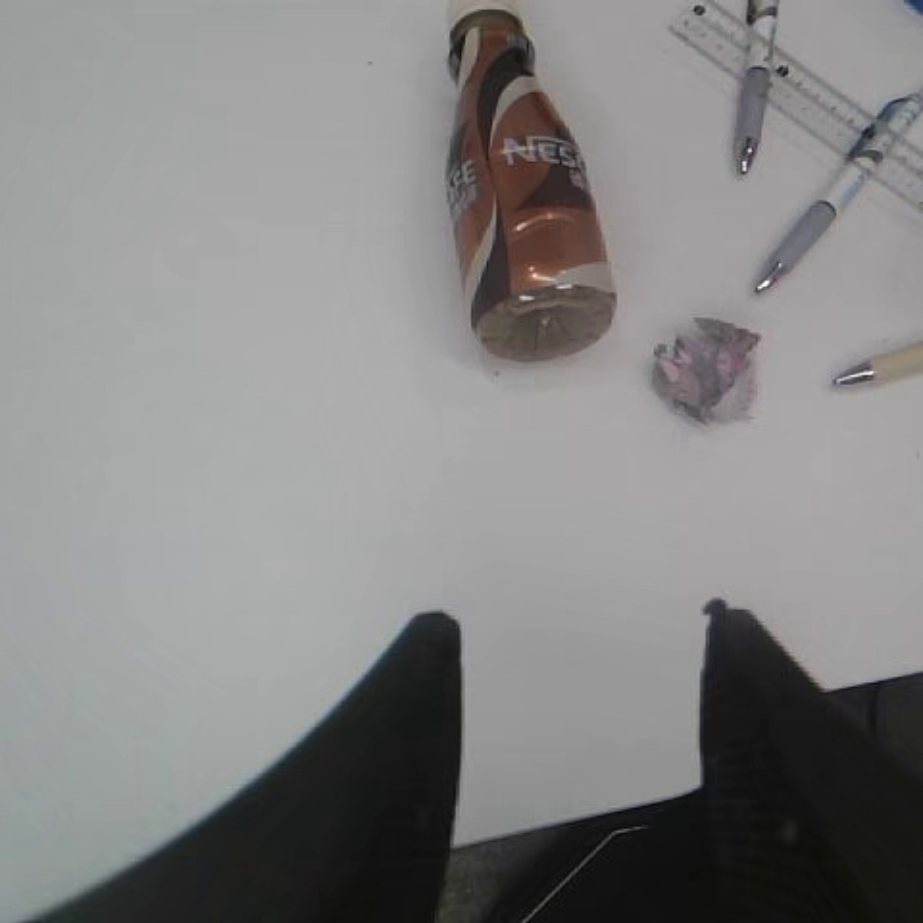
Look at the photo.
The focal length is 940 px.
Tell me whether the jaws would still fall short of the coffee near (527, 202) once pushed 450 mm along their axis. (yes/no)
no
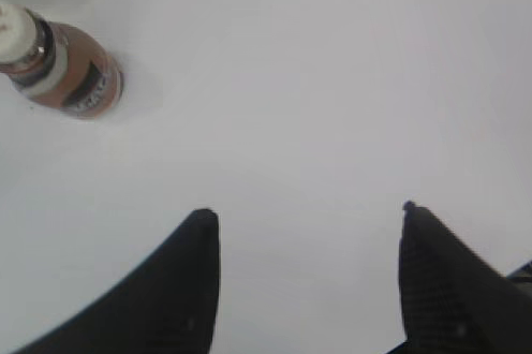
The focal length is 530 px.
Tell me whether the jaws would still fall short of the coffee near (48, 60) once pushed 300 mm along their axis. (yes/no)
no
